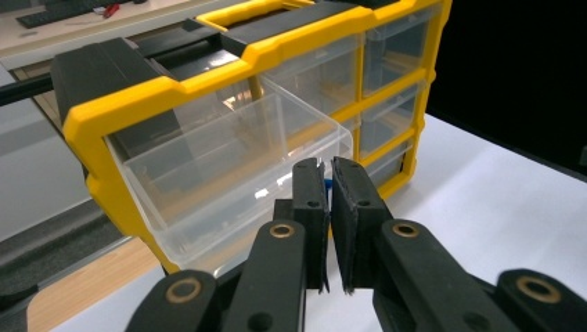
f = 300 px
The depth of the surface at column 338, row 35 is 264 millimetres.
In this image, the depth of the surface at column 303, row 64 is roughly 255 millimetres.
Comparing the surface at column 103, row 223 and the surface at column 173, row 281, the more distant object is the surface at column 103, row 223.
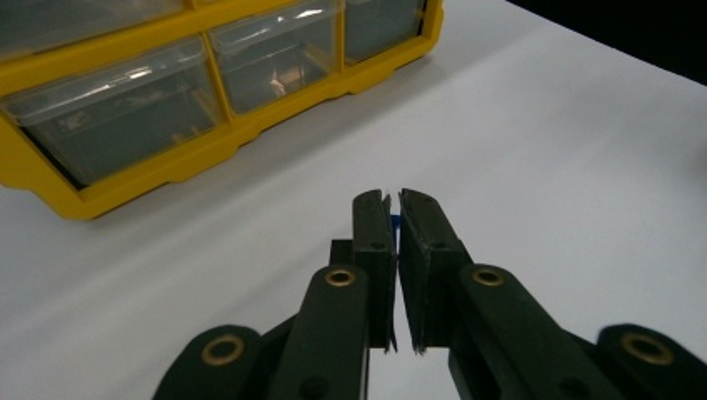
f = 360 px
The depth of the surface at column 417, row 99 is 374 millimetres.
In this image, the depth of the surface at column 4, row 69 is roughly 184 millimetres.
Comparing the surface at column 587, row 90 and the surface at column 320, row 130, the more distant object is the surface at column 587, row 90.
